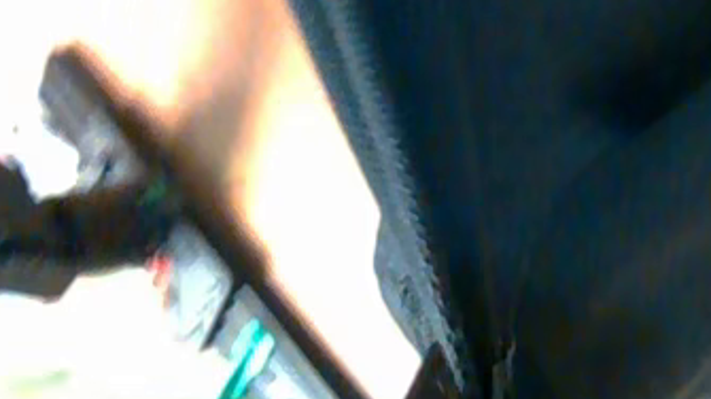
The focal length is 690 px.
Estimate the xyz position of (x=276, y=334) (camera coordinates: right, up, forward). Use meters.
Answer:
(-0.047, -0.084, 0.457)

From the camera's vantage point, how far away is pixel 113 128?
558 mm

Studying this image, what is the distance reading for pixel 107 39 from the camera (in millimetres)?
595

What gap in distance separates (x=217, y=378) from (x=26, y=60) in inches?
15.21

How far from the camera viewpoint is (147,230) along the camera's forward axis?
504 mm

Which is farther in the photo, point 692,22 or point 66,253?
point 66,253

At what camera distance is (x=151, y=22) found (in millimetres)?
548

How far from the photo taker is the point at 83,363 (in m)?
0.56

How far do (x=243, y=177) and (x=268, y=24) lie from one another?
106mm

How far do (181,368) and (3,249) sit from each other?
0.15m

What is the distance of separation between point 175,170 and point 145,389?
6.26 inches

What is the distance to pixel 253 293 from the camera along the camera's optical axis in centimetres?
46.9

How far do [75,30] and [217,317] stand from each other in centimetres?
30.6

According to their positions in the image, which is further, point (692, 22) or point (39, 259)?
point (39, 259)

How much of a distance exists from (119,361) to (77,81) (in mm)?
225

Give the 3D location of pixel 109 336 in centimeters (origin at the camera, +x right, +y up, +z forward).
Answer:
(-17.6, -9.9, 55.3)

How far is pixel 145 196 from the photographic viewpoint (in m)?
0.51

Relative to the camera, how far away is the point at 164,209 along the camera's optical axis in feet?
1.66

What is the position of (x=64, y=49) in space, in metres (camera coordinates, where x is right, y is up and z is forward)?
(-0.244, 0.130, 0.630)

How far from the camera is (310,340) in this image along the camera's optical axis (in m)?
0.46
